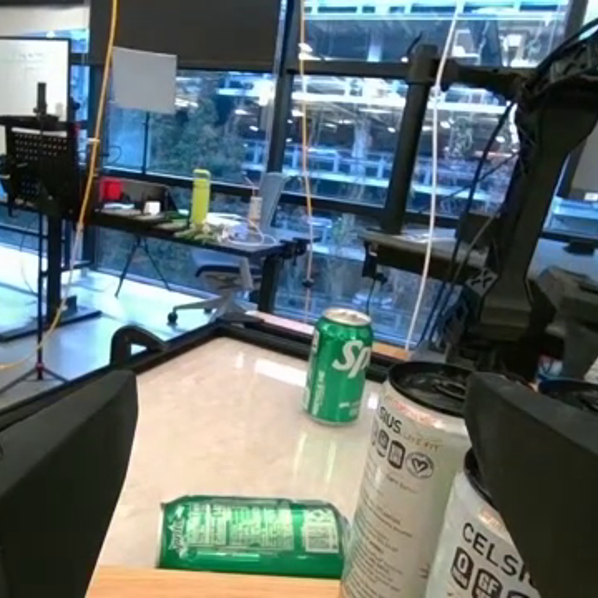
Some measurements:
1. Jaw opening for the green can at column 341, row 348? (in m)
0.059 m
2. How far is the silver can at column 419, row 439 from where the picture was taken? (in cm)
20.6 cm
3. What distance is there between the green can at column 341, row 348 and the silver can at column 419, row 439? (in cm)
36.5 cm
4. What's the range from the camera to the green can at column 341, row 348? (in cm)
56.9 cm
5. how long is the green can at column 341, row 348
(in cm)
12.7 cm
